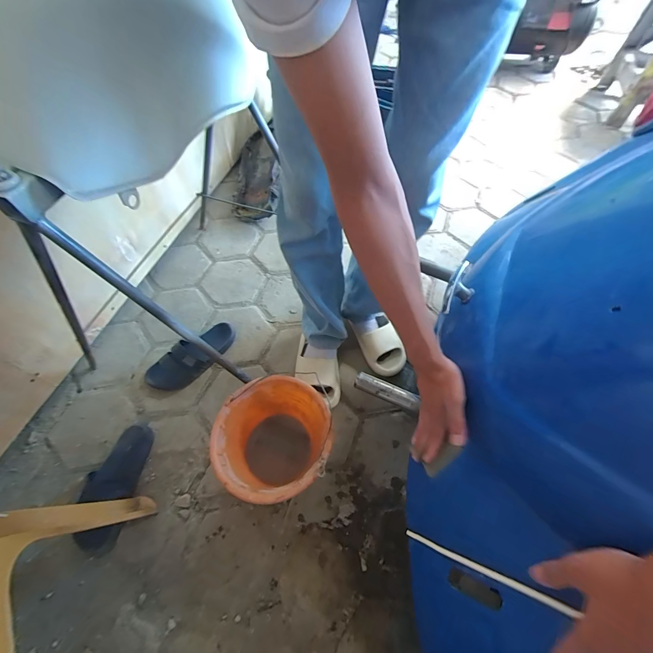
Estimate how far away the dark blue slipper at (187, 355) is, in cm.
88.4
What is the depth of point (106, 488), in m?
0.706
